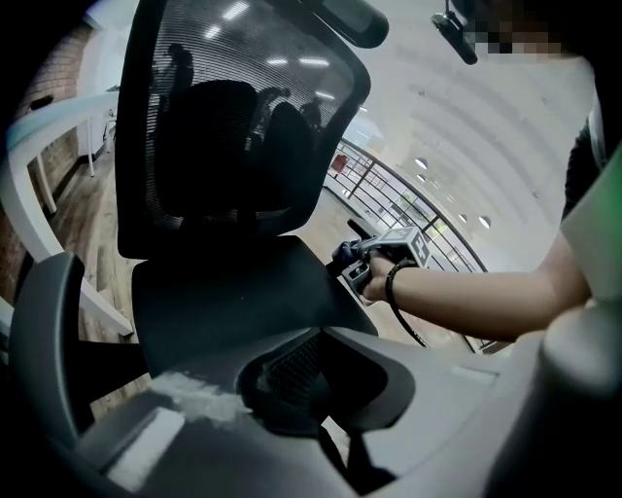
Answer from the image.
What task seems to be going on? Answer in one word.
unclear
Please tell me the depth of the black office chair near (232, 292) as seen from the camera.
285 millimeters
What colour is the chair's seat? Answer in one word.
black
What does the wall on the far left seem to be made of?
brick
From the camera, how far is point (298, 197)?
384 millimeters
